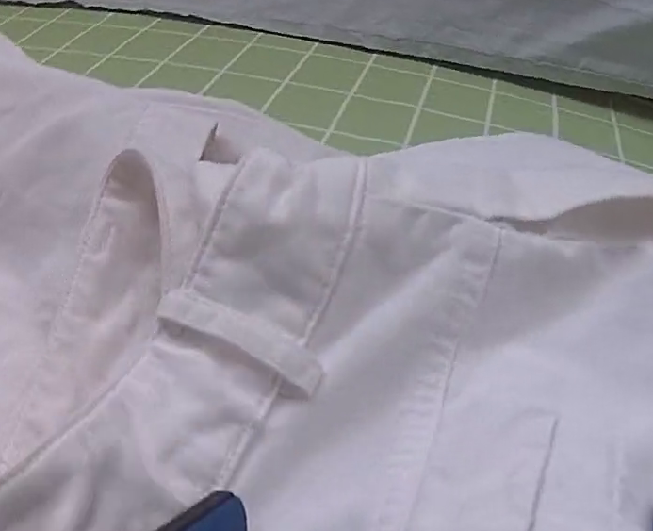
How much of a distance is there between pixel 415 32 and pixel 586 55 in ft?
0.355

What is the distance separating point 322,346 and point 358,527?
4.4cm

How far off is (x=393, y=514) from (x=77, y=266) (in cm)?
12.4

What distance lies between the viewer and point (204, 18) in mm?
460

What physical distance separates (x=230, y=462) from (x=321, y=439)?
0.068 feet

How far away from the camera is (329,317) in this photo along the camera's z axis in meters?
0.165

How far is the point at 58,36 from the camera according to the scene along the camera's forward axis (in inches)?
16.89

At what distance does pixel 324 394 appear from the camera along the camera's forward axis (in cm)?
15.5

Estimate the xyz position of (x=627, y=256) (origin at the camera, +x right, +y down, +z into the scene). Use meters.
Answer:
(0.087, -0.004, 0.191)

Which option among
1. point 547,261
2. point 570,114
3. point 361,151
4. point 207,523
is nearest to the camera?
point 207,523

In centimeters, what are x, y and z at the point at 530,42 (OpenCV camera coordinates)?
(12.2, -14.1, 41.0)

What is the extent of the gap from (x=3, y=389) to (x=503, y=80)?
34.8cm

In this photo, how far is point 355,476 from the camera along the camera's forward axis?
0.475 ft

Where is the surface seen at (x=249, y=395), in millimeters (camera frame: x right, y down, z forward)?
(-18, 29, 155)

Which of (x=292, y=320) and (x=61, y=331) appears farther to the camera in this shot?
(x=61, y=331)

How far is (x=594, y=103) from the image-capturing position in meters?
0.417

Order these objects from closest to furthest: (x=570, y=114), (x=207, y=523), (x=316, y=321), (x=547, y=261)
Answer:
(x=207, y=523) → (x=316, y=321) → (x=547, y=261) → (x=570, y=114)

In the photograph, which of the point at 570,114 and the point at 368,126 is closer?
the point at 368,126

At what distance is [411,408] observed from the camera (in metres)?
0.155

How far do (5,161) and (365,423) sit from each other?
0.501 ft

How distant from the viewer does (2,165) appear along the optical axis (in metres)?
0.219

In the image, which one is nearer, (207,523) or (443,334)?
(207,523)

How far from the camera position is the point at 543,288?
0.609ft
